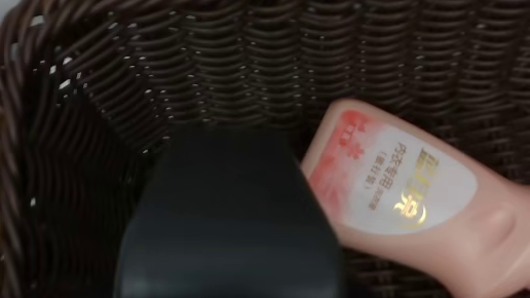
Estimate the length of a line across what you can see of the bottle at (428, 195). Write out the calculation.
Actual span ≈ 4.3 cm
Opposite edges: (396, 261), (453, 148)
Span in the image = √((453 - 396)² + (261 - 148)²) = 127 px
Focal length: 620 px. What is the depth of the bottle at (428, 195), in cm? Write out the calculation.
Distance = focal length · actual span / span in the image = 620 · 4.3 / 127 = 21.0 cm
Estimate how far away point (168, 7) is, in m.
0.20
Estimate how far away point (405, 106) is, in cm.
24.1
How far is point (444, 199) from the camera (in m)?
0.21
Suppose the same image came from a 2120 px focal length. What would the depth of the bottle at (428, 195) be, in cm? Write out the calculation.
Distance = focal length · actual span / span in the image = 2120 · 4.3 / 127 = 71.8 cm
